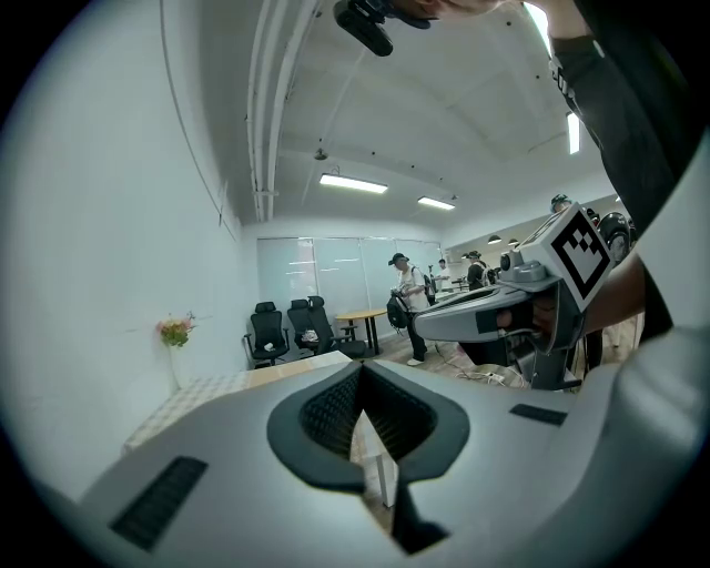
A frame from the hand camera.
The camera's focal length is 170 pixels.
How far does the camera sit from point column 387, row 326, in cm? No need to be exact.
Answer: 372
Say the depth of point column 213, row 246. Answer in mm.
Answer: 1305
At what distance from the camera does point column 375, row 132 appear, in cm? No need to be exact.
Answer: 235
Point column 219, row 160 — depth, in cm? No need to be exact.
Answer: 122
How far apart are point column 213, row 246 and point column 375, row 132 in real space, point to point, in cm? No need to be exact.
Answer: 302
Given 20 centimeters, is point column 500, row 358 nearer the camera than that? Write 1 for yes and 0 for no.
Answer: 1
